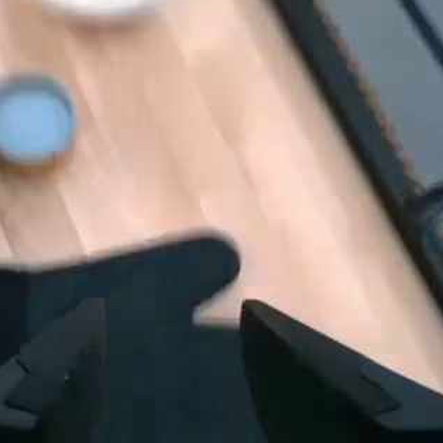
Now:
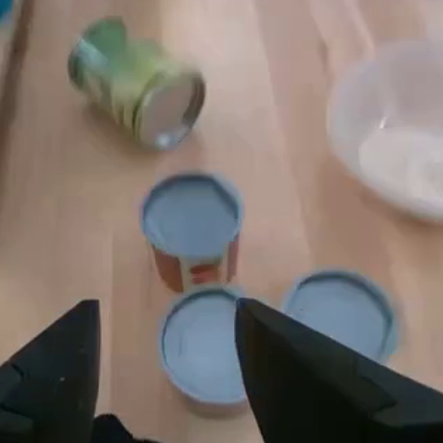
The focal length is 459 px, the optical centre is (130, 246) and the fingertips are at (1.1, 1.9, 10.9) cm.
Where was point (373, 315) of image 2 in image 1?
[58, 111]
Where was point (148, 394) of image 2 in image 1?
out of view
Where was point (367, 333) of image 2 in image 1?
[53, 128]
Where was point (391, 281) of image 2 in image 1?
[73, 78]
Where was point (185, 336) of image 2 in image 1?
out of view
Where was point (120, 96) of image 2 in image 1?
out of view
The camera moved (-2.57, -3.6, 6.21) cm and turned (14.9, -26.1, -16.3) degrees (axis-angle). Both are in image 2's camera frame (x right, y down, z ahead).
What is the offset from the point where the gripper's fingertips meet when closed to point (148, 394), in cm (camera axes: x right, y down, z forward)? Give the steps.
Match in image 1: out of view, so can't triangulate
Estimated depth ≈ 28.8 cm
Right of the camera = (x - centre x) · depth / focal length = (148 - 130) · 28.8 / 459 = 1.1 cm
Down from the camera = (y - centre y) · depth / focal length = (394 - 246) · 28.8 / 459 = 9.3 cm
Offset = (right, down, depth) - fingertips = (1.1, 9.3, 28.8) - (1.1, 1.9, 10.9) = (0.0, 7.4, 17.9) cm
Between the fingers? no
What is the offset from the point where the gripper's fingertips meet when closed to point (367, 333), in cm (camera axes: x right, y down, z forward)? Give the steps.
Match in image 1: (53, 128)
Lens distortion: small
With the camera's turn undone = (53, 128) rotated by (-14.9, 26.1, 16.3) degrees = (284, 262)
Parallax in x = 284 - 367 = -83 px
Pixels from centre = 284 - 130 = 154 px
Depth = (focal length · move right - pixels from centre · move ahead) / parallax = (459 · (-2.57) - 154 · 6.21) / (-83) = (-1179.63 - 956.34) / (-83) = -2135.97 / (-83) = 25.7 cm
Right of the camera ≈ 13.4 cm
Down from the camera ≈ 4.9 cm
Offset = (right, down, depth) - fingertips = (13.4, 4.9, 25.7) - (1.1, 1.9, 10.9) = (12.3, 3.0, 14.8) cm
Between the fingers? no
